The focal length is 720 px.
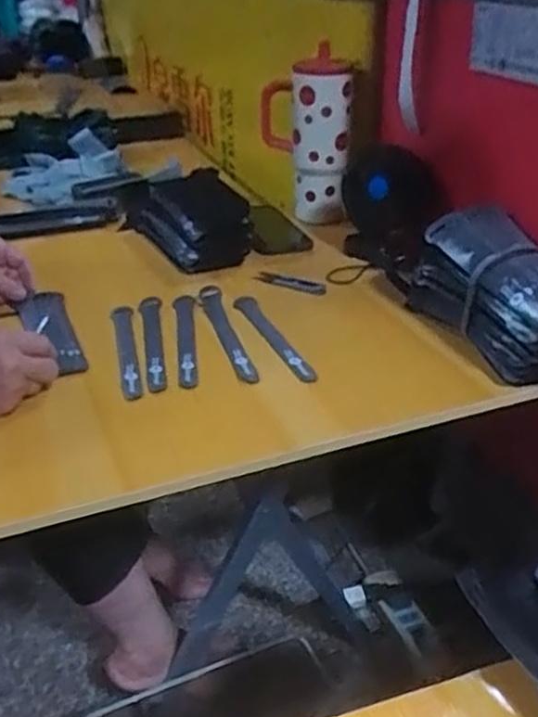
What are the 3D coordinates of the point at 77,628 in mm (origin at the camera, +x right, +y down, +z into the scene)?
(-319, 450, 1160)

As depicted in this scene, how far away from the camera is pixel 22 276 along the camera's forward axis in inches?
38.64

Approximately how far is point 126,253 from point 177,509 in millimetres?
515

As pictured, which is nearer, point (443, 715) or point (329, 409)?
point (443, 715)

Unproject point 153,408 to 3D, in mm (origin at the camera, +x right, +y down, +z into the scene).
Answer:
(-115, 50, 711)

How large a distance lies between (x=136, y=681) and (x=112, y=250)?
677mm

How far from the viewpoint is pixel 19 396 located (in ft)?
2.296

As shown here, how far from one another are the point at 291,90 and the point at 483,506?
81.8 cm

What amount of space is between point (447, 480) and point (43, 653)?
2.467 ft

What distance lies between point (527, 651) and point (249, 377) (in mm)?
391

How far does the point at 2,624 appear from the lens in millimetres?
1173

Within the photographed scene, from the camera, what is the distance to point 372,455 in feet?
4.148

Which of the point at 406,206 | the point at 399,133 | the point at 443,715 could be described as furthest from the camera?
the point at 399,133

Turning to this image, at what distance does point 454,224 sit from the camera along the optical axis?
2.881 ft

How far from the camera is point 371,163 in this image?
44.60 inches

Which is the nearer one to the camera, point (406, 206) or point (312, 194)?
point (406, 206)

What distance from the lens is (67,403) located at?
2.360 feet

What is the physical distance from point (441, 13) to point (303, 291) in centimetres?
44.8

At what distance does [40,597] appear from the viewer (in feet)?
3.915

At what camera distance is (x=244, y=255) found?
1055 mm

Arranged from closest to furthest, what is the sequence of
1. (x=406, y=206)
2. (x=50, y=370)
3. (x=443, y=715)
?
(x=443, y=715)
(x=50, y=370)
(x=406, y=206)

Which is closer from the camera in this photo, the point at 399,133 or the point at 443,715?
the point at 443,715

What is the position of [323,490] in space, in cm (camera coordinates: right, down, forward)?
(9.9, 24.1, 129.9)
